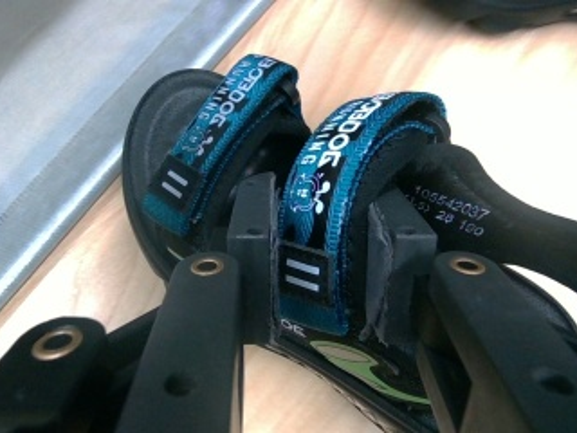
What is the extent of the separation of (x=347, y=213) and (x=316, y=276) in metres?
0.02

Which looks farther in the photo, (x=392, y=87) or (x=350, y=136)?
(x=392, y=87)

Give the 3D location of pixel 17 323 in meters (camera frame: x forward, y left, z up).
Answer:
(0.167, 0.117, -0.046)

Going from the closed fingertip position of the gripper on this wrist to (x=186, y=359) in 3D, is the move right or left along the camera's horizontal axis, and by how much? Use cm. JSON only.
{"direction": "left", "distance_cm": 2.4}

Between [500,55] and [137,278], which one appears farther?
[500,55]

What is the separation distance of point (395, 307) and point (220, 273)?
0.04 m

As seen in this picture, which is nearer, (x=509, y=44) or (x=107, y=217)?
(x=107, y=217)

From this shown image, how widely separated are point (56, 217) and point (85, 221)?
0.041 feet

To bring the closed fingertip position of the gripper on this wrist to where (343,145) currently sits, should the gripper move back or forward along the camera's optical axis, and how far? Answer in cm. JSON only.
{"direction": "back", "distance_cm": 1.8}

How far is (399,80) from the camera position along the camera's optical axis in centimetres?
19.5

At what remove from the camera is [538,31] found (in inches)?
7.94

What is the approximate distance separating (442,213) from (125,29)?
0.592ft

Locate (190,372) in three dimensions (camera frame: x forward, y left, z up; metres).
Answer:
(0.052, 0.013, -0.021)

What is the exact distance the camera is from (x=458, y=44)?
0.654ft

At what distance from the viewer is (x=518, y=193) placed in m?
0.18

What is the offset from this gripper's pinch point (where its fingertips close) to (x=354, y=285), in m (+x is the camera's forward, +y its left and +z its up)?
(-0.018, -0.006, -0.015)

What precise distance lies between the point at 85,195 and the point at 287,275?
0.13 metres

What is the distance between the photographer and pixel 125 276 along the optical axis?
0.17m

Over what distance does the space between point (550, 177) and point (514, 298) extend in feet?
0.49

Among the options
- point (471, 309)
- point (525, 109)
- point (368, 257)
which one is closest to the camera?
point (471, 309)

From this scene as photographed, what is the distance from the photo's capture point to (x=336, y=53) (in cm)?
19.7

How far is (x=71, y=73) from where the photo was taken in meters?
0.19

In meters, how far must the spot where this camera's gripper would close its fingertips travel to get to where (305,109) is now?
0.10

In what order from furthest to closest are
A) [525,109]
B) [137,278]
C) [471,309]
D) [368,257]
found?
[525,109]
[137,278]
[368,257]
[471,309]

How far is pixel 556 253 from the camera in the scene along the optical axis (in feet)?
0.29

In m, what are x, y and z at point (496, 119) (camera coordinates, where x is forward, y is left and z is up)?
(0.191, -0.102, 0.047)

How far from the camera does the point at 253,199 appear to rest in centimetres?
9.7
